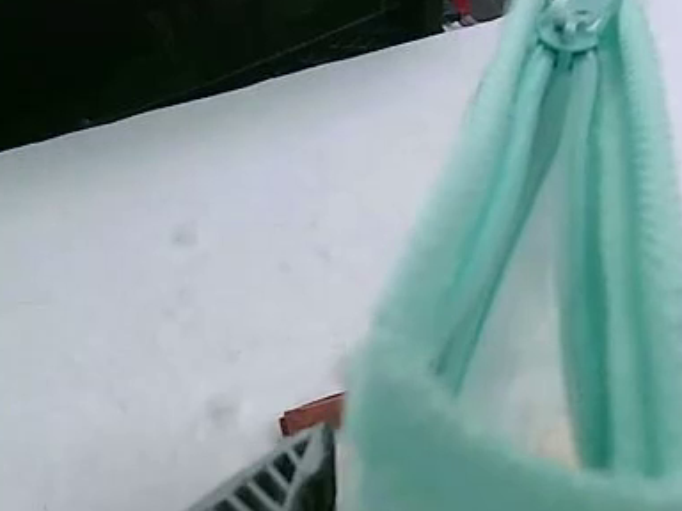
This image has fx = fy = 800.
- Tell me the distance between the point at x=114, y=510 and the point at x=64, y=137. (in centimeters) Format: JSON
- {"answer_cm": 24.5}
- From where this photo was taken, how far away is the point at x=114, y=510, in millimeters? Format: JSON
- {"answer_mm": 298}
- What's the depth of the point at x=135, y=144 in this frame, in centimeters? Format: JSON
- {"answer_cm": 46.3}
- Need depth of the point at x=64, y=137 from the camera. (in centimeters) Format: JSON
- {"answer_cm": 46.9}
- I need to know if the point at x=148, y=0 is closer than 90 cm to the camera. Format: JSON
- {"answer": true}
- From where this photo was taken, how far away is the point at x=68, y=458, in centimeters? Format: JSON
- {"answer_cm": 31.5}
